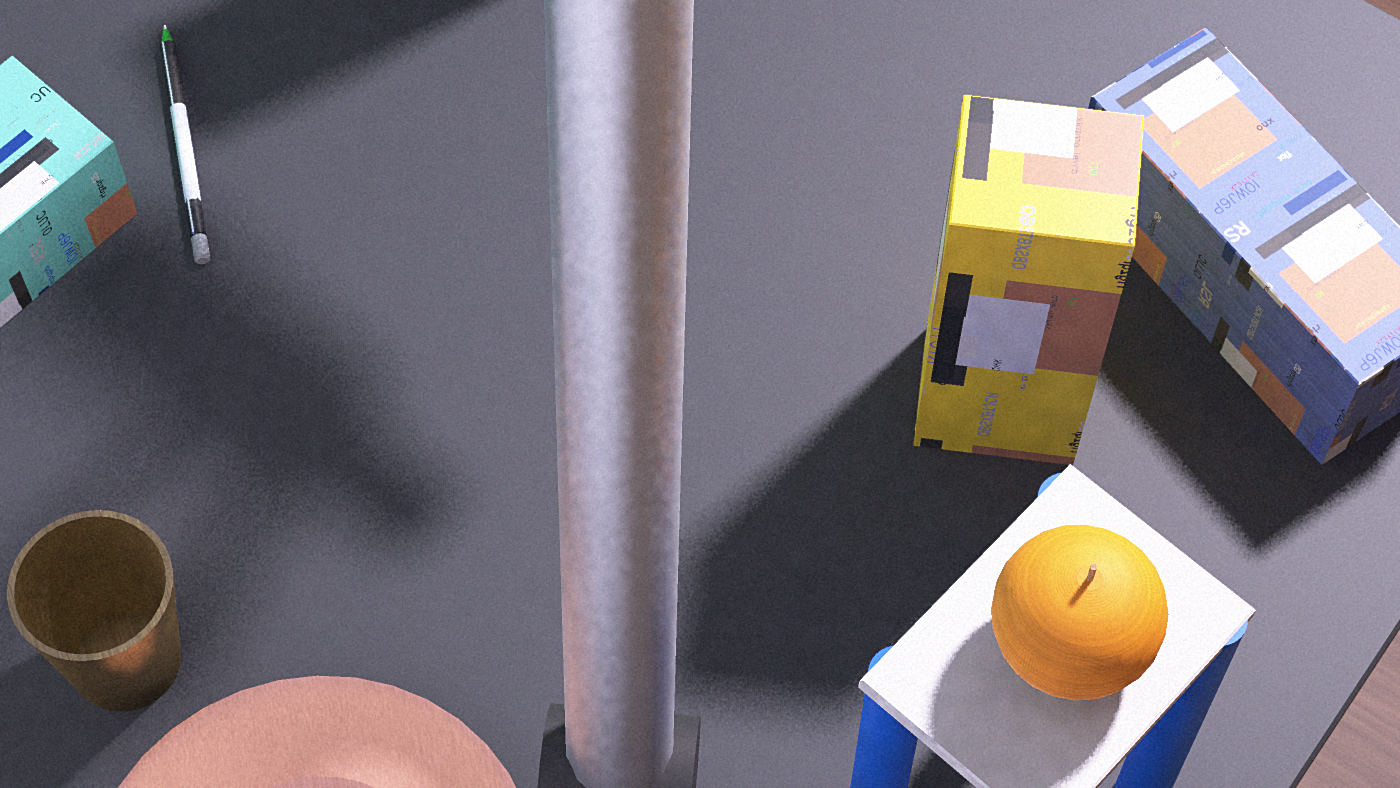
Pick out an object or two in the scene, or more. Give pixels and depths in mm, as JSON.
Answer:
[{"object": "cup", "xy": [100, 607], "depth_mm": 1211}]

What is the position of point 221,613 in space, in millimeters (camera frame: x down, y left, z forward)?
(100, 218, 1225)

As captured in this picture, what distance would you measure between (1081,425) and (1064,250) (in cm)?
15.0

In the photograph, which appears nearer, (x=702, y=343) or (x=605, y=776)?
(x=605, y=776)

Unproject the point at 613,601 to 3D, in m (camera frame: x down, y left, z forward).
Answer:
(0.071, 0.030, 0.923)

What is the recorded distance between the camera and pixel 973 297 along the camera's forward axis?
1.141 meters

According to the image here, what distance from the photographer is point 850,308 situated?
4.274 feet

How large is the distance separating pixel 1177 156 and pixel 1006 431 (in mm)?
151

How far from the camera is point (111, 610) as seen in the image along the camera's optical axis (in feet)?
3.989

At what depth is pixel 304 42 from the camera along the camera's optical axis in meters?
1.376

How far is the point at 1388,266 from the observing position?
122.1 cm

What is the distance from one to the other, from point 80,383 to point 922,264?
0.410m

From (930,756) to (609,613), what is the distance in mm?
309

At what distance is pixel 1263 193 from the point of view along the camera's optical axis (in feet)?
4.067

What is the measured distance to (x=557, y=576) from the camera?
123.5 centimetres

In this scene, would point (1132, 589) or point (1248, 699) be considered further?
point (1248, 699)

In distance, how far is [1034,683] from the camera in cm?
97.2
